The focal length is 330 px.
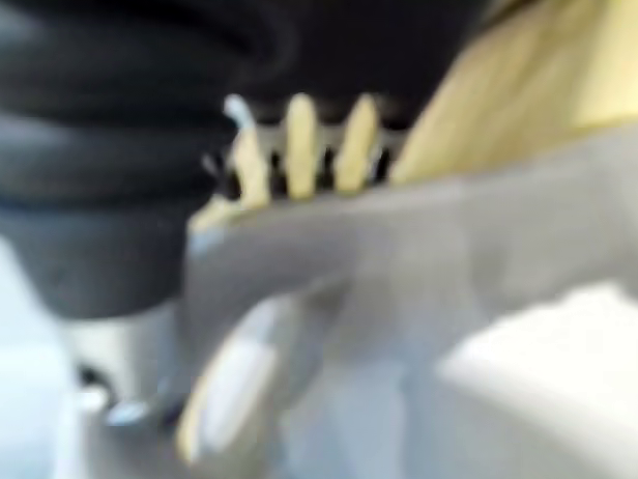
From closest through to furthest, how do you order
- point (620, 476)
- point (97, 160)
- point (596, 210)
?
point (97, 160) < point (620, 476) < point (596, 210)

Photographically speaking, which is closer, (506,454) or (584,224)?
(506,454)

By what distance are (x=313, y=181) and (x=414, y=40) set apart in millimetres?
77

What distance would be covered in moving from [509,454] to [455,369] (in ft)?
0.111

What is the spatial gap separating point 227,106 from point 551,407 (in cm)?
14.3

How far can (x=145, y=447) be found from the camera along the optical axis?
0.103 metres

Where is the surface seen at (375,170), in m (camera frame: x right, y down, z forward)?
(0.022, -0.027, 0.130)

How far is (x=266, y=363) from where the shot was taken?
128 millimetres

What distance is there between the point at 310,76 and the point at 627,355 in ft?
0.439

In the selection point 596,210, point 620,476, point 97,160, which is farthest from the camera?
point 596,210

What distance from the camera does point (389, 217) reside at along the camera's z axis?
139 mm

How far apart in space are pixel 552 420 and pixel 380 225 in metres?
0.094

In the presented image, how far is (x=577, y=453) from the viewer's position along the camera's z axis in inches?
4.38

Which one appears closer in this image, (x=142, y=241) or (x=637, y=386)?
(x=142, y=241)

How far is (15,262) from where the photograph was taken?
2.41 inches

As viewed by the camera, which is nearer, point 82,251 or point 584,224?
point 82,251

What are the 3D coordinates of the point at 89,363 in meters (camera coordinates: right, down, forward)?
(-0.059, 0.032, 0.080)

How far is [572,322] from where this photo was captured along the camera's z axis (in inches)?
4.81

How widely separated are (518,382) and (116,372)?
0.137 meters

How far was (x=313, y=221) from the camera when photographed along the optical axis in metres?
0.132

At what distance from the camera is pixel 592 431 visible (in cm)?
11.0

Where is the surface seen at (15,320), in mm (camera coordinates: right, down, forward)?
(-148, 39, 151)

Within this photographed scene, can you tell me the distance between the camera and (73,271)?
63 mm
